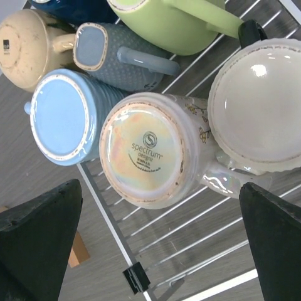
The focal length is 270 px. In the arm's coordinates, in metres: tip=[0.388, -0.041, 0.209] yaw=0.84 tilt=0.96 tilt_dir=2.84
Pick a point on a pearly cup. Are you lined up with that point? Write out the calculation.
Pearly cup: at (144, 150)
Where the gripper would land if it went straight down: (188, 179)
Error right in the picture ≈ -0.036 m
Error up in the picture ≈ 0.019 m
Picture right, in the arm's axes = (cos(yaw), sin(yaw)) = (cos(0.84), sin(0.84)) = (0.667, 0.745)
Picture up, in the arm's axes = (-sin(yaw), cos(yaw)) = (-0.745, 0.667)
Move = error right × picture right + error up × picture up = -0.036 × (0.667, 0.745) + 0.019 × (-0.745, 0.667) = (-0.038, -0.014) m
Goal = tip + move = (0.388, -0.041) + (-0.038, -0.014) = (0.350, -0.055) m
Distance to move = √((-0.038)² + (-0.014)²) = 0.040 m
Lined up (within 0.02 m)? 0.040 ≥ 0.02, so no
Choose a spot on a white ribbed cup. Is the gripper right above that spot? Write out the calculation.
White ribbed cup: at (278, 103)
Where the gripper would land if it went straight down: (188, 179)
Error right in the picture ≈ 0.053 m
Error up in the picture ≈ 0.049 m
Picture right, in the arm's axes = (cos(yaw), sin(yaw)) = (cos(0.84), sin(0.84)) = (0.667, 0.745)
Picture up, in the arm's axes = (-sin(yaw), cos(yaw)) = (-0.745, 0.667)
Move = error right × picture right + error up × picture up = 0.053 × (0.667, 0.745) + 0.049 × (-0.745, 0.667) = (-0.001, 0.072) m
Goal = tip + move = (0.388, -0.041) + (-0.001, 0.072) = (0.387, 0.031) m
Distance to move = √((-0.001)² + 0.072²) = 0.072 m
Lined up (within 0.02 m)? 0.072 ≥ 0.02, so no
